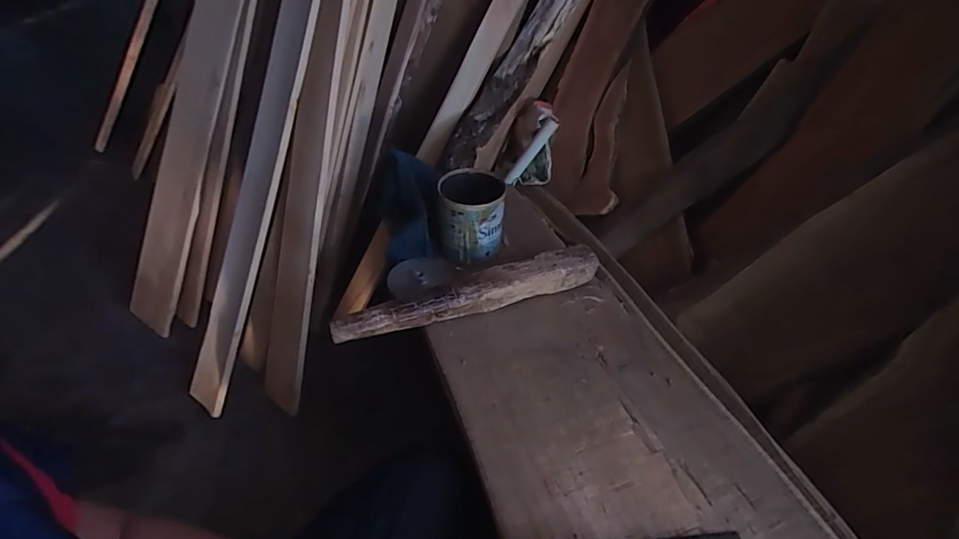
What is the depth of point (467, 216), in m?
0.693
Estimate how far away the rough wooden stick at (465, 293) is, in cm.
66.2
